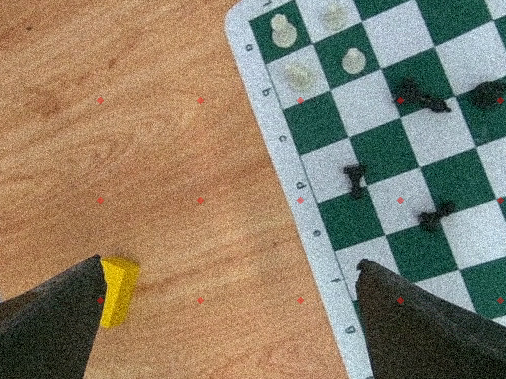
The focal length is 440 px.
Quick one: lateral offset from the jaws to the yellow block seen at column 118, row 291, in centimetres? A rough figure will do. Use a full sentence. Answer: In the left-right direction, the yellow block seen at column 118, row 291 is displaced from the claw by 9 cm to the left.
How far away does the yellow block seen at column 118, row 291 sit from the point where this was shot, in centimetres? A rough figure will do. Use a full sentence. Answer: In camera coordinates, the yellow block seen at column 118, row 291 has a depth of 34 cm.
